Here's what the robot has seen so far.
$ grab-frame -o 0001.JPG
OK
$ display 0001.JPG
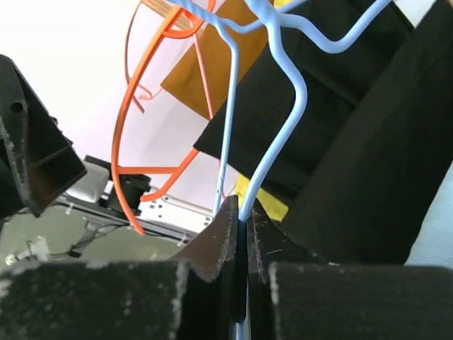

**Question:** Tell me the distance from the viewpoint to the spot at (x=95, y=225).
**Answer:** Depth: 88.1 centimetres.

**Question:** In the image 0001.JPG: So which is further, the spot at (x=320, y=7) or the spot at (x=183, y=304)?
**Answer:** The spot at (x=320, y=7) is the more distant one.

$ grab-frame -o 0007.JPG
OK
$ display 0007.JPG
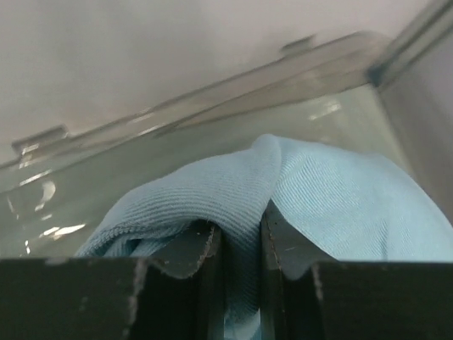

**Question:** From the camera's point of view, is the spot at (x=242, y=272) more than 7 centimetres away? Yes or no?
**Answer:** yes

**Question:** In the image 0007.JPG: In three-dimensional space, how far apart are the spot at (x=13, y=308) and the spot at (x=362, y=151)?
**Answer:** The distance is about 39.1 centimetres.

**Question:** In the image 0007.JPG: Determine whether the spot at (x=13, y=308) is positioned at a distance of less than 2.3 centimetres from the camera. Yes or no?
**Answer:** no

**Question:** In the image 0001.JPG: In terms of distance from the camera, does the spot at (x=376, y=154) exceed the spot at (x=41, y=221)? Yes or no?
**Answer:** no

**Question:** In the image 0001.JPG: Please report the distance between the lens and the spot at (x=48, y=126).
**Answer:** The camera is 25.4 centimetres from the spot at (x=48, y=126).

